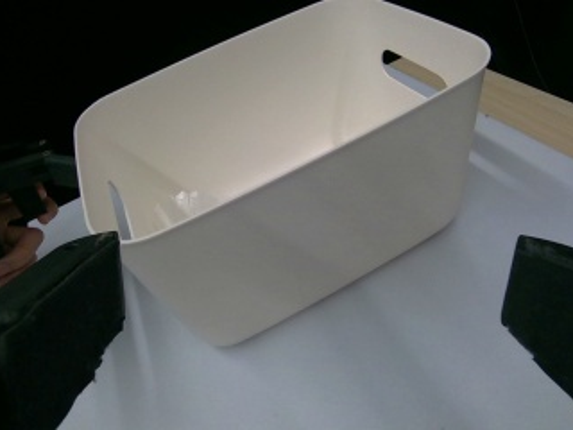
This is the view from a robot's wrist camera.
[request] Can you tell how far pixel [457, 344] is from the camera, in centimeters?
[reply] 26.4 centimeters
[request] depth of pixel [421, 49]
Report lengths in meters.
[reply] 0.297 meters
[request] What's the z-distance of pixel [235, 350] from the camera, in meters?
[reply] 0.297 meters
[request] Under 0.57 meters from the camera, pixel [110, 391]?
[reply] yes
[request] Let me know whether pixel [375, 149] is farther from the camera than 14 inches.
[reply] no
